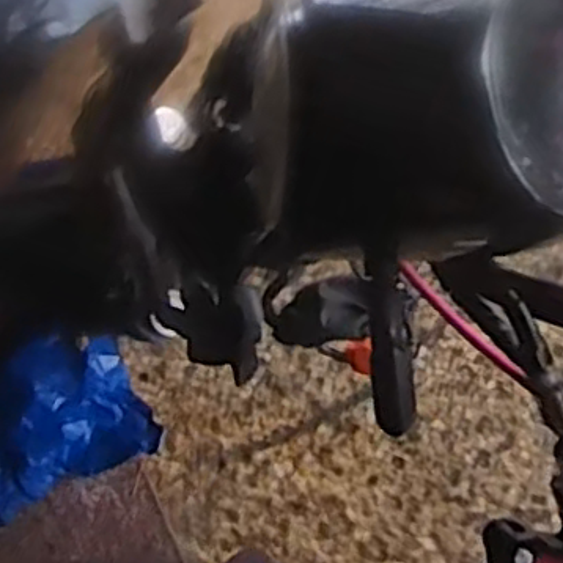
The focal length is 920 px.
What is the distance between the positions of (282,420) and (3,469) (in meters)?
0.43

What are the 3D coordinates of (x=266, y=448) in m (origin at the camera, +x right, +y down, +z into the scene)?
(-0.025, 0.256, 1.438)

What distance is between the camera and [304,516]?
4.662ft

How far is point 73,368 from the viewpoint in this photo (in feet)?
4.58

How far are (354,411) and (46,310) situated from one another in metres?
0.50

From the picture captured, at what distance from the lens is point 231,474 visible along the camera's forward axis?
4.694 ft

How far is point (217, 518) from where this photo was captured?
1.42m

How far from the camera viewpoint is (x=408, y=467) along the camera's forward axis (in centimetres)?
142.9

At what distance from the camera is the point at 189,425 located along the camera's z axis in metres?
1.45

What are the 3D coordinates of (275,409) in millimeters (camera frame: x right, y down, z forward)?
(-10, 197, 1445)

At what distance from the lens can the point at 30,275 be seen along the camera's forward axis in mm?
1390

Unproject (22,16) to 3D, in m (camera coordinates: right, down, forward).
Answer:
(-0.406, -0.415, 1.388)

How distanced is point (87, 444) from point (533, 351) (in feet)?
3.41

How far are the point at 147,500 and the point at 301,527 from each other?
0.24 metres

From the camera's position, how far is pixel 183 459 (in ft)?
4.69

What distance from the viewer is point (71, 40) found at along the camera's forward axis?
1.47 m

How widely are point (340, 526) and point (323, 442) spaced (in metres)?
0.12
